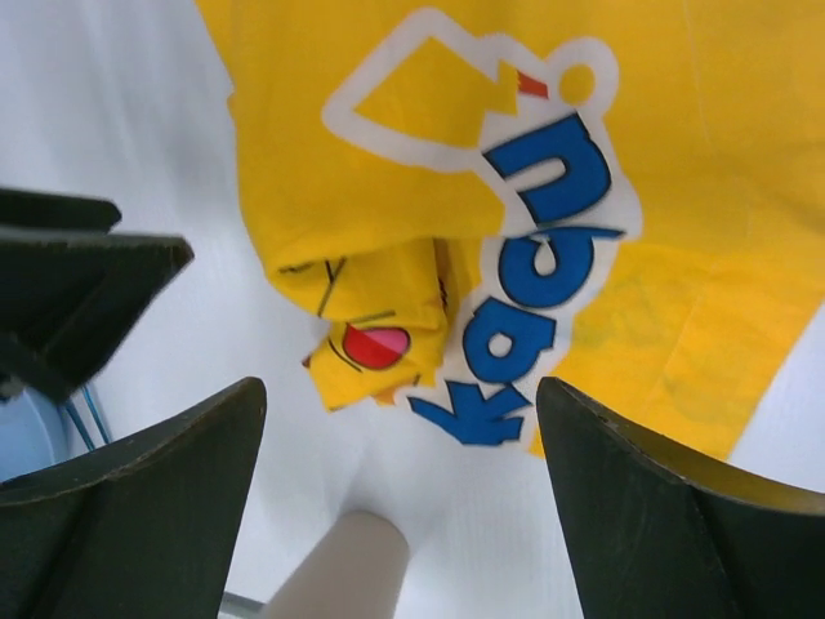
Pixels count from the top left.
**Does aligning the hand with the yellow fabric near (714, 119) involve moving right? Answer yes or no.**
yes

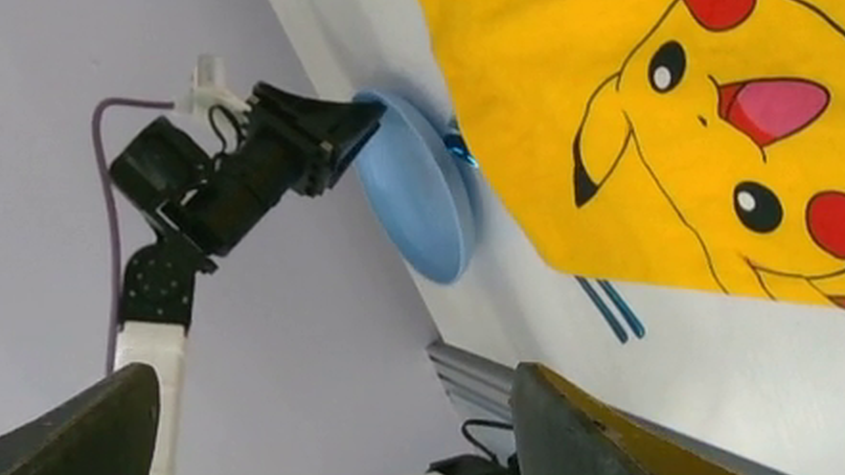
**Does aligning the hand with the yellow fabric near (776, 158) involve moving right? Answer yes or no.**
yes

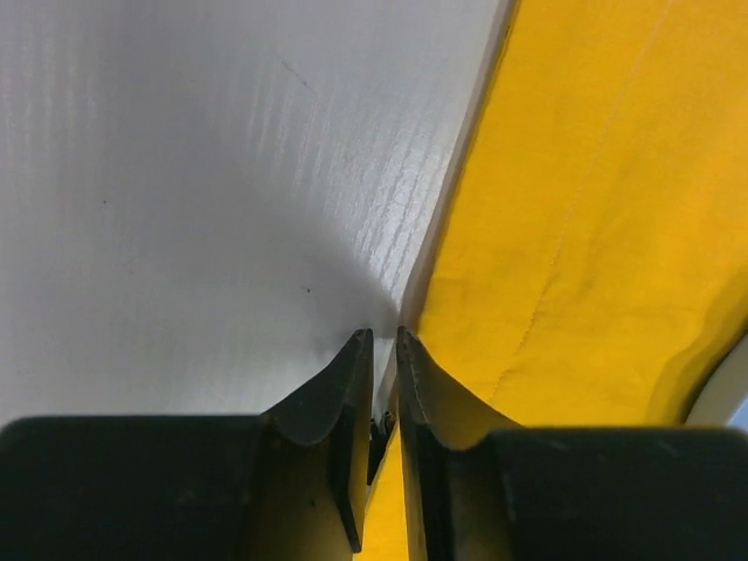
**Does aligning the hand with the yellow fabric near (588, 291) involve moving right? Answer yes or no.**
yes

